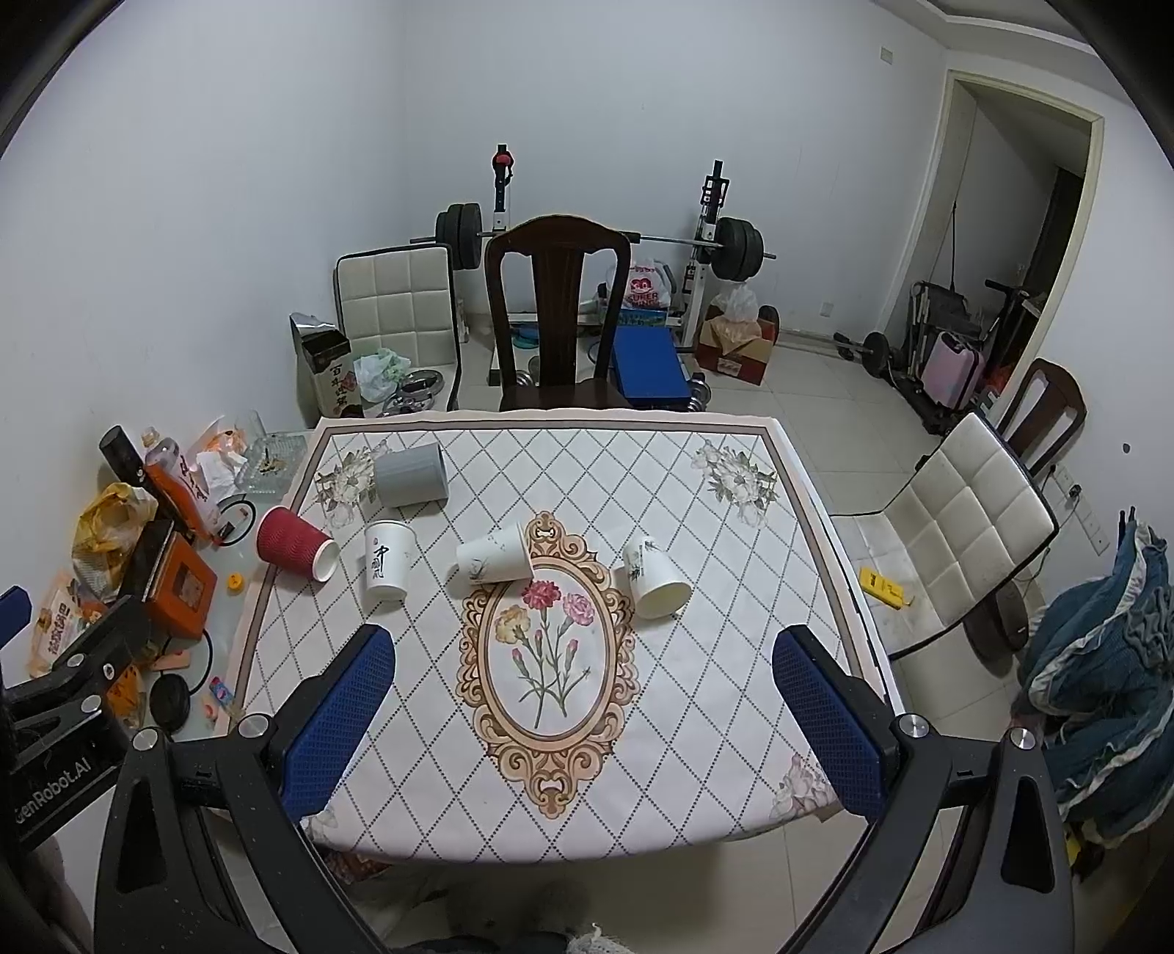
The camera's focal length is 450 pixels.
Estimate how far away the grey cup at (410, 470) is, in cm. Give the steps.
Actual size ≈ 8.3 cm
Endpoints: (408, 448), (413, 505)
Size in the image = √((413 − 408)² + (505 − 448)²) = 57 px
Depth = focal length × actual size / size in the image = 450 × 8.3 / 57 = 65.5 cm
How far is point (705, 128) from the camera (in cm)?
162.3
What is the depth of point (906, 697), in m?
1.099
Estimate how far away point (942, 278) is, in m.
2.151
